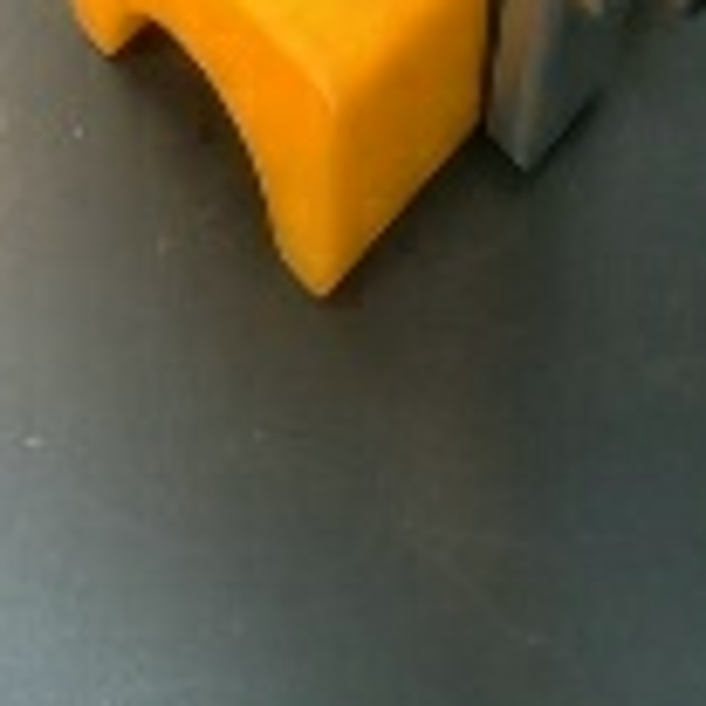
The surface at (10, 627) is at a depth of 4.4 inches.
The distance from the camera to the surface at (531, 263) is 5.2 inches.
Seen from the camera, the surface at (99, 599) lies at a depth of 4.5 inches.
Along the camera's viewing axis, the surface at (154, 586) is 4.5 inches out.
